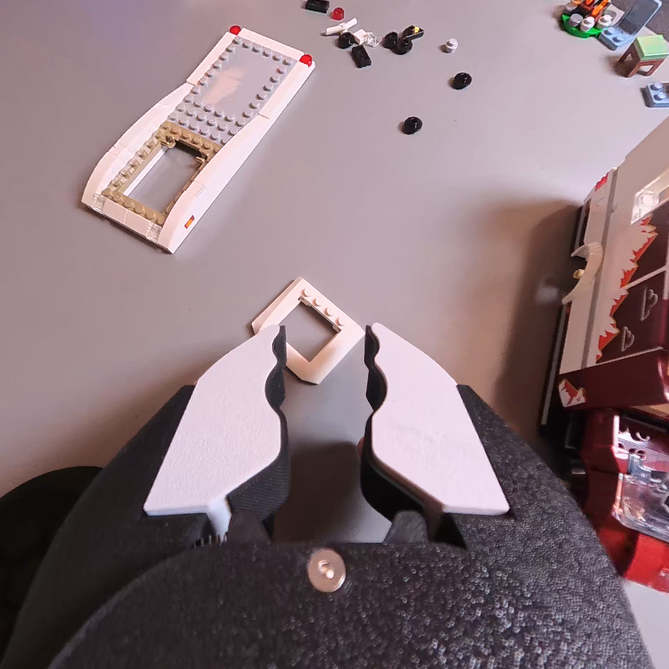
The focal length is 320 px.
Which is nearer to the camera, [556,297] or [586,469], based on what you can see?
[586,469]

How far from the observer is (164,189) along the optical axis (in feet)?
0.64

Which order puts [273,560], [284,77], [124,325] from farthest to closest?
[284,77] > [124,325] > [273,560]

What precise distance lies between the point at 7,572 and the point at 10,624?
0.02 m

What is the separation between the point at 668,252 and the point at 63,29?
1.268 feet

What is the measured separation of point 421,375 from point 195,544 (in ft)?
0.23

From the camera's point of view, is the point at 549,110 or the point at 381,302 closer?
the point at 381,302

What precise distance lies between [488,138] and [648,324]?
5.92 inches

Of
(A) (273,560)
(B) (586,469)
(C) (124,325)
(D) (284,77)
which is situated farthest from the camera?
(D) (284,77)

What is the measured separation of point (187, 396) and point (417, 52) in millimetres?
269

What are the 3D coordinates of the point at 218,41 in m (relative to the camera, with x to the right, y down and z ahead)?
(-0.083, -0.205, 0.230)

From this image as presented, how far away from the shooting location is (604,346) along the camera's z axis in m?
0.13

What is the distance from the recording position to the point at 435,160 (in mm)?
201

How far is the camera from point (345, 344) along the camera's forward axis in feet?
0.54

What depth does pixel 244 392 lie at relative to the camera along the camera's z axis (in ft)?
0.29

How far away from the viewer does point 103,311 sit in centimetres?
17.1

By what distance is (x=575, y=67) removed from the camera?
223 millimetres

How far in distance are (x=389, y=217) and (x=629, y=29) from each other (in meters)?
0.21

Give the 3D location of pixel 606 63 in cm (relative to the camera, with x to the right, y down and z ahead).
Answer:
(17.9, -17.7, 22.3)

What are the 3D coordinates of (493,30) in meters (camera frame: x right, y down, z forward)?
(0.109, -0.209, 0.233)

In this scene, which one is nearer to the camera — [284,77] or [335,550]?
[335,550]

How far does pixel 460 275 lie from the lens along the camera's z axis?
17.8 cm

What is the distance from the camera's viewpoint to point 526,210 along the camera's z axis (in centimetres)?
19.0
